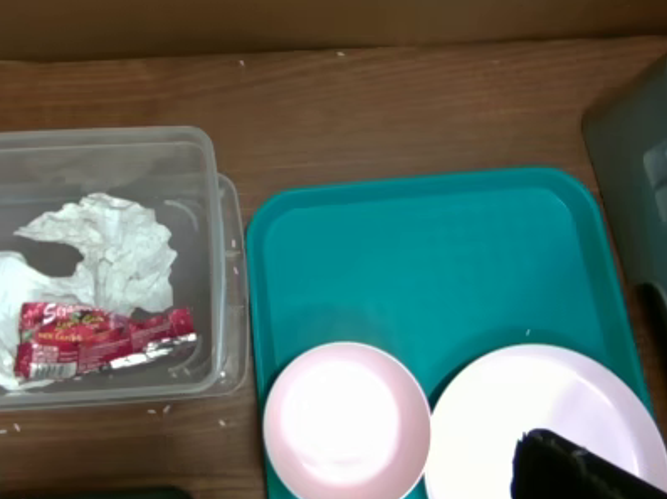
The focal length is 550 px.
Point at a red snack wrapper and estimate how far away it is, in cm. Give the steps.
Pixel: (79, 340)
Opposite edges: (21, 341), (195, 341)
Apparent size = 195 - 21 = 174 px
True size ~ 13.3 cm
Distance from the camera = focal length * true size / apparent size = 550 * 13.3 / 174 = 42.0 cm
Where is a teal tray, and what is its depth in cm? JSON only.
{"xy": [442, 269], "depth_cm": 46.5}
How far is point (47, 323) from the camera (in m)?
0.417
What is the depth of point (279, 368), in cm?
44.4
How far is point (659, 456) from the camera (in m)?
0.414
